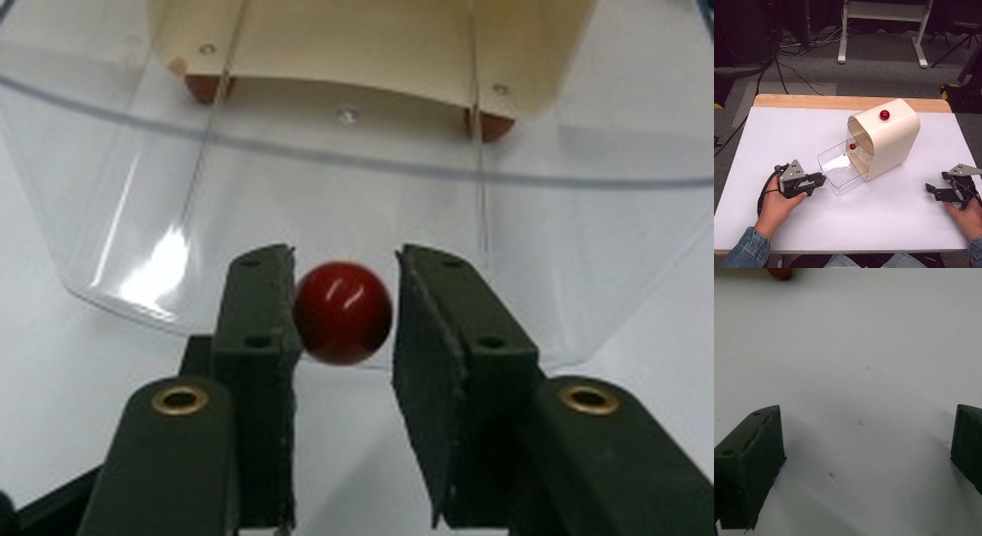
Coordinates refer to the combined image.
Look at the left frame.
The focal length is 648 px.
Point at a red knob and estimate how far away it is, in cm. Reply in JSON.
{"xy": [343, 314], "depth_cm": 10.5}
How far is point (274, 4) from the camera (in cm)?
22.3
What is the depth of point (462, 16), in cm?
23.1
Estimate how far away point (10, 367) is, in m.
0.141
